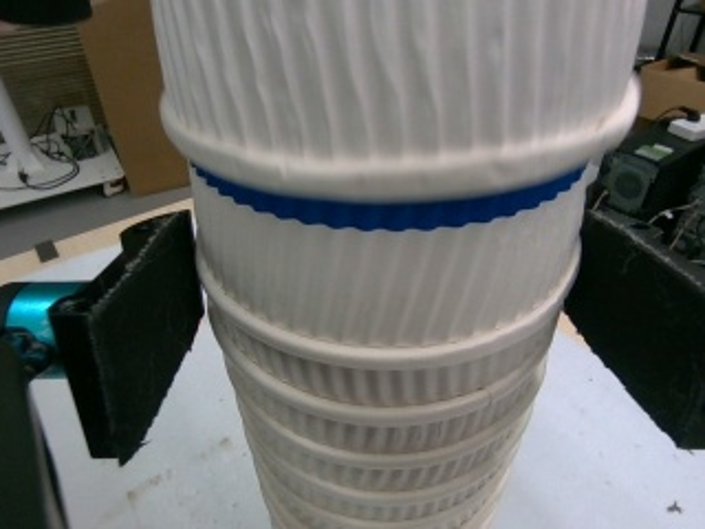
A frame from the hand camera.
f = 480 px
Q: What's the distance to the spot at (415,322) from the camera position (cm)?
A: 6.5 centimetres
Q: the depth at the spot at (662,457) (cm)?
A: 34.0 centimetres
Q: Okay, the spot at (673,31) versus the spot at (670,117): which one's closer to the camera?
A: The spot at (670,117)
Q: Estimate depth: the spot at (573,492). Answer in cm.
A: 32.1 centimetres
